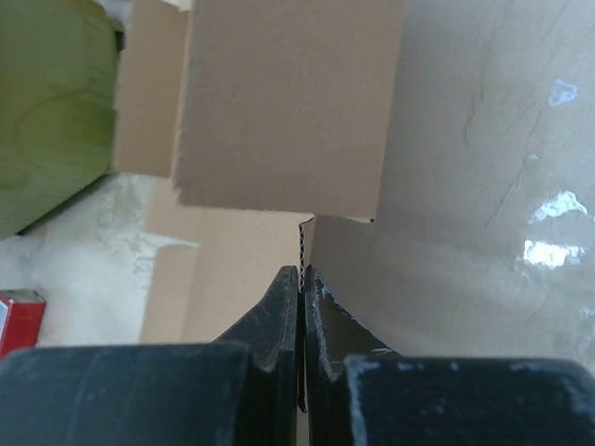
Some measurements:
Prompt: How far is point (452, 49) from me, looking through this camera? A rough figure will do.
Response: About 29 centimetres

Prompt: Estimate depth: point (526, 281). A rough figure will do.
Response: About 25 centimetres

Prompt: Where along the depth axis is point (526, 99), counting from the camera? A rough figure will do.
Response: About 26 centimetres

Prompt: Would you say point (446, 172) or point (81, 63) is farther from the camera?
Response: Point (81, 63)

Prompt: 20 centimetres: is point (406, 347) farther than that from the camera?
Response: Yes

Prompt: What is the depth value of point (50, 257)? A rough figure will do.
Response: About 57 centimetres

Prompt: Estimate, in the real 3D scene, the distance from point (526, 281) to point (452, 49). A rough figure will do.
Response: About 17 centimetres

